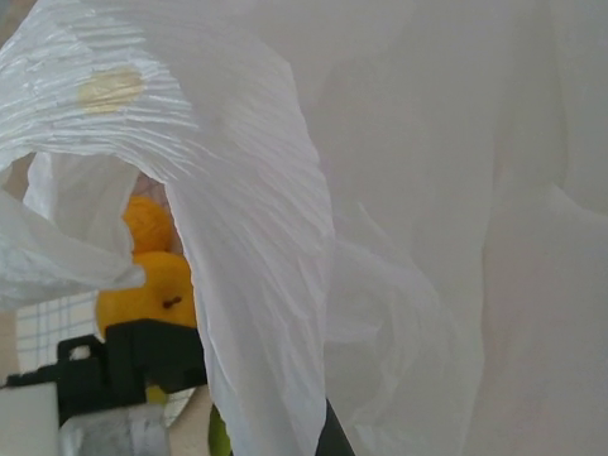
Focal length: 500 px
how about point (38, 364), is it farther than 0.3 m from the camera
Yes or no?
yes
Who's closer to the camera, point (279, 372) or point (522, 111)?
point (279, 372)
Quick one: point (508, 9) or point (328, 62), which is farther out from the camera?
point (328, 62)
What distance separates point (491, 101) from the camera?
0.305 m
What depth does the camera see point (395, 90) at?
0.344 m
